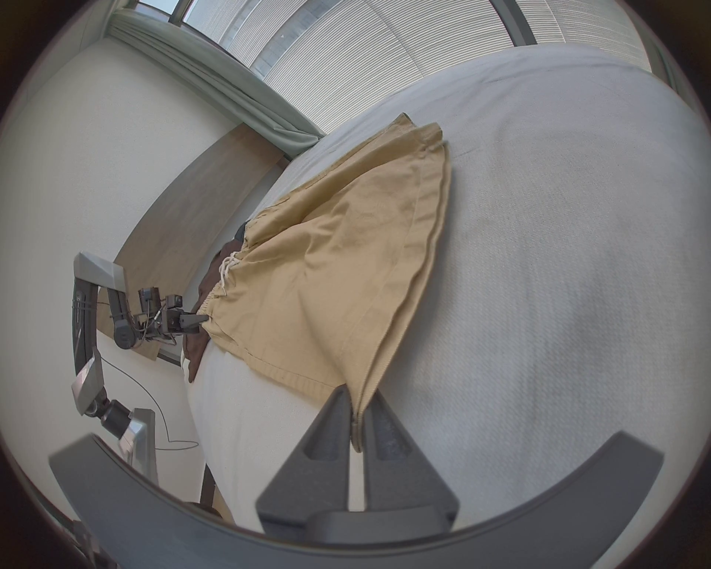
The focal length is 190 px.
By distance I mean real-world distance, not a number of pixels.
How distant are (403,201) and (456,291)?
0.089m

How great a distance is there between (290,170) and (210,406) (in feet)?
3.556

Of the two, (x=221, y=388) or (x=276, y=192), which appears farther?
(x=276, y=192)

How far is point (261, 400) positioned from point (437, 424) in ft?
0.565

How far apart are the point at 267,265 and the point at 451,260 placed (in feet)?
0.829

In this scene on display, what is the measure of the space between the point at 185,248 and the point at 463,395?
1.141m

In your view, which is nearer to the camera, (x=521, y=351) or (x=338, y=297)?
(x=521, y=351)

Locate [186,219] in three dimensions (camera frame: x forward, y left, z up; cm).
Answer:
(75.3, 85.9, 32.9)

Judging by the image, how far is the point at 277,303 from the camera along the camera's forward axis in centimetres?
21.5

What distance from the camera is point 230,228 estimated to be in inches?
37.02

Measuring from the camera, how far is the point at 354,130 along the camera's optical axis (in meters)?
0.553

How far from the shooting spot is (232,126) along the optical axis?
36.94 inches

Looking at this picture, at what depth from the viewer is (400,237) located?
13.8 cm

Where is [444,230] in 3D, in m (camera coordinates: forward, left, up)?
(0.126, -0.063, 0.038)

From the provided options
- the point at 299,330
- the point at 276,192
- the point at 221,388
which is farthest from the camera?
the point at 276,192

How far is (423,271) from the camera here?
0.108 meters

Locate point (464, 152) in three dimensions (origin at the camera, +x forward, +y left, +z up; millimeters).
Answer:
(153, -111, 132)

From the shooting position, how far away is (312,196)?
242 millimetres

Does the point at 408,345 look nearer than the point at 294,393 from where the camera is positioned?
Yes

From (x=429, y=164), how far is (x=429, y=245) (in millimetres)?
94

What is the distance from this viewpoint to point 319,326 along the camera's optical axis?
140 mm

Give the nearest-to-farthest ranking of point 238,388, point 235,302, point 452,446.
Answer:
point 452,446
point 238,388
point 235,302

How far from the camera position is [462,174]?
5.54 inches
